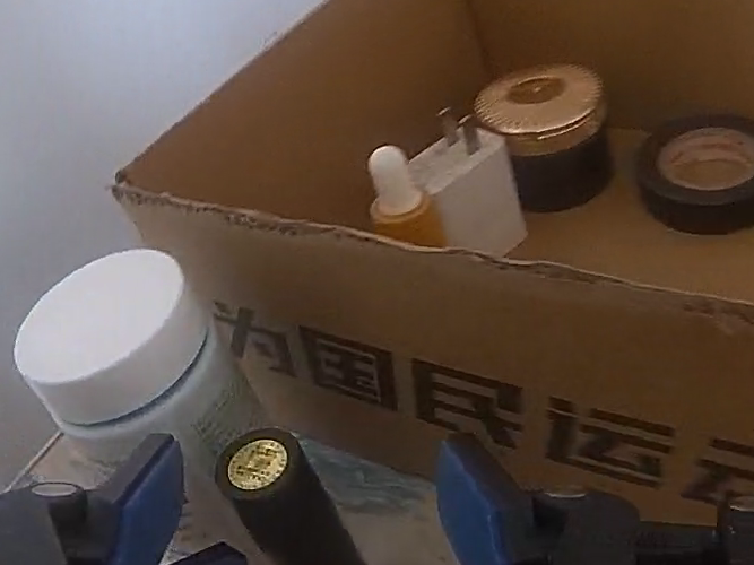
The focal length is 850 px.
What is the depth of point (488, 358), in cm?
19.6
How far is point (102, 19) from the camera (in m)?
0.897
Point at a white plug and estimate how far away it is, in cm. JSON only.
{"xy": [484, 193], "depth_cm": 32.0}
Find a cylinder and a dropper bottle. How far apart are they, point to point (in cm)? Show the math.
Cylinder: pixel (297, 532), depth ~ 19.6 cm
Dropper bottle: pixel (399, 205), depth ~ 24.3 cm
Offset across the image ~ 8.6 cm
Depth offset = 24.3 - 19.6 = 4.7 cm
Straight-line distance = sqrt(offset across the image**2 + depth offset**2) = sqrt(8.6**2 + 4.7**2) = 9.8 cm
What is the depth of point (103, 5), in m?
0.894
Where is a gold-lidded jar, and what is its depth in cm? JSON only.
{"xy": [546, 137], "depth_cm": 32.7}
